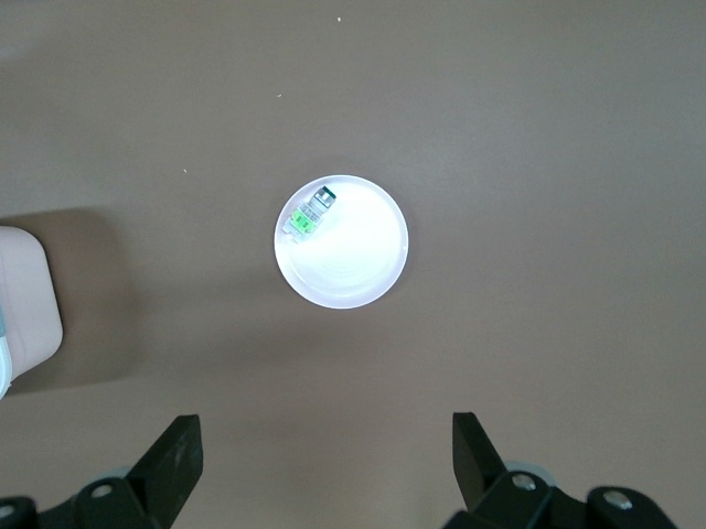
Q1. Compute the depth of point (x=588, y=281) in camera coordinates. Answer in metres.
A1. About 0.608 m

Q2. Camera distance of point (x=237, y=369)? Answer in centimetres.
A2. About 62.7 cm

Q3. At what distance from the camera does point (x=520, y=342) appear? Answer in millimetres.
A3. About 620 mm

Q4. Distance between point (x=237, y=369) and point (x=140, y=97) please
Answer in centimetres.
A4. About 40.5 cm

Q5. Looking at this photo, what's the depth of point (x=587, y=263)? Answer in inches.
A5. About 23.8 in

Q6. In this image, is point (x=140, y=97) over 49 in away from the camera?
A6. No

